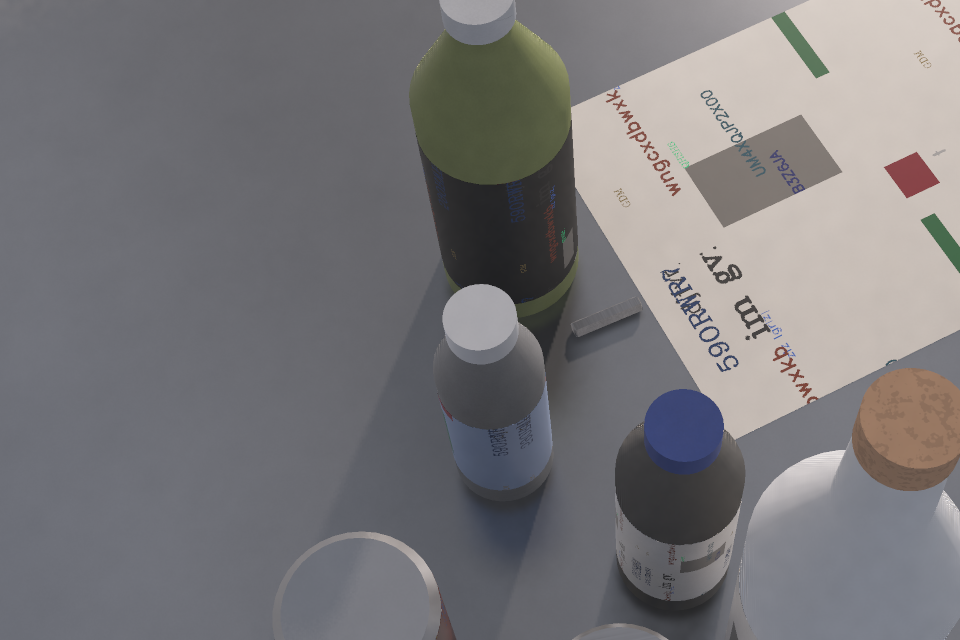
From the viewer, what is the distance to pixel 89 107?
87.1 centimetres

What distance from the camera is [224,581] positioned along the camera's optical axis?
0.737 m

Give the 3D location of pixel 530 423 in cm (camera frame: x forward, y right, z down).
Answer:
(67.7, 2.2, 4.5)

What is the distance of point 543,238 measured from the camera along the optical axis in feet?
2.390

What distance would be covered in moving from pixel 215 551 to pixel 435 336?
0.500ft

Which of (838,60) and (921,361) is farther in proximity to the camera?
(838,60)

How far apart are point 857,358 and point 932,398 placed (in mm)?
341

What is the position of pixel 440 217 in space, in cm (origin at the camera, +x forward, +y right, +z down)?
(72.8, -1.9, -4.8)

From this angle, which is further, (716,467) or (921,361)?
(921,361)

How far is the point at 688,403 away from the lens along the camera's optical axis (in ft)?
1.942

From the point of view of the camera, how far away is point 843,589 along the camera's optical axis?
1.608ft

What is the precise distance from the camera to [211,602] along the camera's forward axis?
0.732m

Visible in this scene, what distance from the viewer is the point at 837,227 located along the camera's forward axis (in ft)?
2.613

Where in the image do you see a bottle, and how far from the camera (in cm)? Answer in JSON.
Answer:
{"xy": [677, 501], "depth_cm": 60.7}

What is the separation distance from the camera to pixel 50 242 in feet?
2.729

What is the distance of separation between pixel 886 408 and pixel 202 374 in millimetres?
441

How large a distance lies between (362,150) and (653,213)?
16.2cm

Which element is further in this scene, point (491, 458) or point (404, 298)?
point (404, 298)
